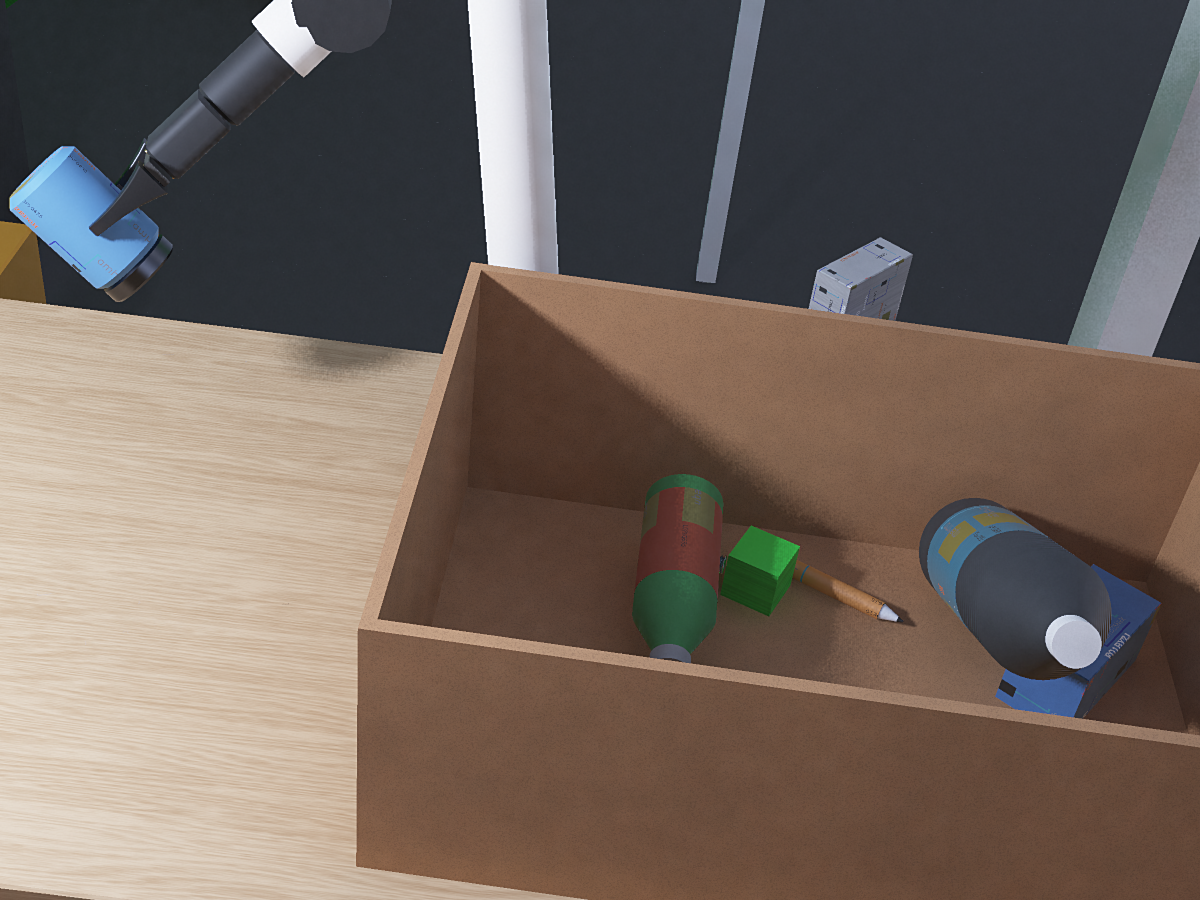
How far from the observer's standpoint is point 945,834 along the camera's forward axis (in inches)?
36.37

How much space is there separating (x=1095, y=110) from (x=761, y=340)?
10.956 feet

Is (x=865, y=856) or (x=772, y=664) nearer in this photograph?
(x=865, y=856)

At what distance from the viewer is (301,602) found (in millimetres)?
1181

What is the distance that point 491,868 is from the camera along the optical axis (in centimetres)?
98.6

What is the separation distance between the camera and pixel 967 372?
3.887 ft

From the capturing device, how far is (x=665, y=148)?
147.19 inches

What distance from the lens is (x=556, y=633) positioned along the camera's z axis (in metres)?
1.179

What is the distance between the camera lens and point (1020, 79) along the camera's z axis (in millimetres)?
4286

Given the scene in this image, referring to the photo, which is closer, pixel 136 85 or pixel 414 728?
pixel 414 728

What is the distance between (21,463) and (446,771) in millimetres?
548

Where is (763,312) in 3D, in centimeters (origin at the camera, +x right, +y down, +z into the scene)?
(12.5, -10.5, 116.9)

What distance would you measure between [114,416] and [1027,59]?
3.653 m

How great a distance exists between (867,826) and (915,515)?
1.325ft

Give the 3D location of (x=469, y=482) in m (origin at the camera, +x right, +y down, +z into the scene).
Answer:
(-0.111, 0.028, 1.300)

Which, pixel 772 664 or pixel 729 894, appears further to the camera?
pixel 772 664

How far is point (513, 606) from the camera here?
1.197m

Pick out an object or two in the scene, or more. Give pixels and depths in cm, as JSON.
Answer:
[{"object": "bottle", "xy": [1016, 589], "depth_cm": 99.3}, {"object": "cube", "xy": [759, 570], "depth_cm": 119.7}]
